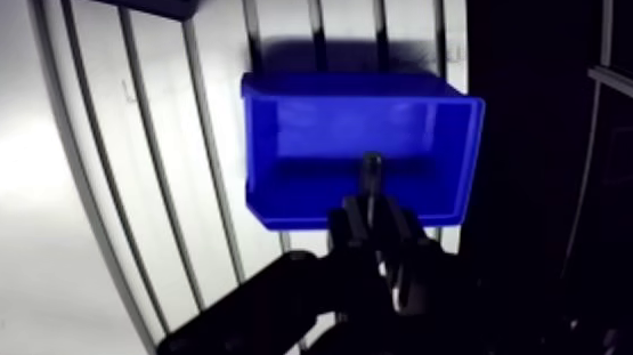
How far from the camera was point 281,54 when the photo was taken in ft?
1.091

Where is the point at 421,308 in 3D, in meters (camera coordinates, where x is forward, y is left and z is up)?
(0.119, -0.030, -0.038)

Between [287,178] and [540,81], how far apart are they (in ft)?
4.276

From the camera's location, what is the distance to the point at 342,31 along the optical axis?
32.9 cm

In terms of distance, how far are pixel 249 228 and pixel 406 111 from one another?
0.581ft

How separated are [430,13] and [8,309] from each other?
55.3cm

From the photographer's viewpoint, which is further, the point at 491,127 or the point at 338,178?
the point at 491,127

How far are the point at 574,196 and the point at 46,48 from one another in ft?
5.981

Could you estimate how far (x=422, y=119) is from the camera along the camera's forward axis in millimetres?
367

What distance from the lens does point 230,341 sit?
9.5 cm

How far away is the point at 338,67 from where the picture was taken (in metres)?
0.341

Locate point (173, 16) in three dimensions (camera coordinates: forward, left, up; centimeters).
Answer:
(28.2, 10.0, 11.3)

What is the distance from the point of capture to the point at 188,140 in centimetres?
35.7

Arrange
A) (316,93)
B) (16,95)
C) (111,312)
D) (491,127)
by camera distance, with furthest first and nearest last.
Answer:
(491,127) → (111,312) → (16,95) → (316,93)

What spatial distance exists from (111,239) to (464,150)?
1.091 feet

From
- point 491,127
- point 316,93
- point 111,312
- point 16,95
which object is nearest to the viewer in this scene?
point 316,93

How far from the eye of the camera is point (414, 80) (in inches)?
12.65

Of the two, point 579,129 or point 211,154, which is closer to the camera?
point 211,154

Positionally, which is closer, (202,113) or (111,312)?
(202,113)

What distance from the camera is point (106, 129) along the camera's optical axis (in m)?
0.345

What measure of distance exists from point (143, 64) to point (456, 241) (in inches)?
13.38

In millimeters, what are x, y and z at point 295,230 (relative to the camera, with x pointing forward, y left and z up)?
(319, 15, -38)

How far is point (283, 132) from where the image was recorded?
0.360 metres
